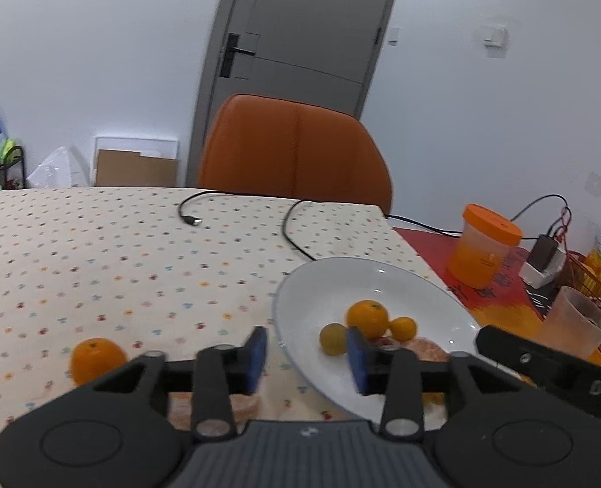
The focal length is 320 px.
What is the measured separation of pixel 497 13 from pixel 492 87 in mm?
316

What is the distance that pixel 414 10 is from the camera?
121.0 cm

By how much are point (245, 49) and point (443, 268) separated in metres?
1.436

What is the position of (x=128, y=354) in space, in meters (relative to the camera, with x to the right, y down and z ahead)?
(-0.132, 0.083, 0.210)

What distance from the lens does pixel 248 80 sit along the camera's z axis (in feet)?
4.789

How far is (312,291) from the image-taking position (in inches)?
11.60

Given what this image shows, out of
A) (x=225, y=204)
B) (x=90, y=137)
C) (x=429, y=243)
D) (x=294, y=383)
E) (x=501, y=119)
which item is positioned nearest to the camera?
(x=294, y=383)

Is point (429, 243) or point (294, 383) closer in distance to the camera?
point (294, 383)

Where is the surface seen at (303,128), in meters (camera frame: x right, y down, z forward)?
(0.007, -0.267, 0.709)

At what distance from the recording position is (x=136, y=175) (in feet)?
4.783

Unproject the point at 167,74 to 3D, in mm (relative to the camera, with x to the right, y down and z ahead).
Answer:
(-659, -843, 1342)

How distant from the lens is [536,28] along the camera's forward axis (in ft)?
2.066

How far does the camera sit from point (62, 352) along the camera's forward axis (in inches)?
7.41

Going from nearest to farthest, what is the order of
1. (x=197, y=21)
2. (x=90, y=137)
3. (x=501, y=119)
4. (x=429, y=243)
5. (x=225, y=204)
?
1. (x=225, y=204)
2. (x=429, y=243)
3. (x=501, y=119)
4. (x=197, y=21)
5. (x=90, y=137)

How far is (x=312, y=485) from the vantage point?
0.042 m

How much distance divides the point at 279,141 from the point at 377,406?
579mm

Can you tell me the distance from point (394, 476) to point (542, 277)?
25.35 inches

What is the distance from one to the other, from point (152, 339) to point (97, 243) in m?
0.163

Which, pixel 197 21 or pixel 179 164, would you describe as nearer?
pixel 197 21

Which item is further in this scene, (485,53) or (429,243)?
(485,53)

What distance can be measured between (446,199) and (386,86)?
2.486 feet

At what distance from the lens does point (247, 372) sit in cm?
9.4

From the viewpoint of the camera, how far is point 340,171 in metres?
0.751
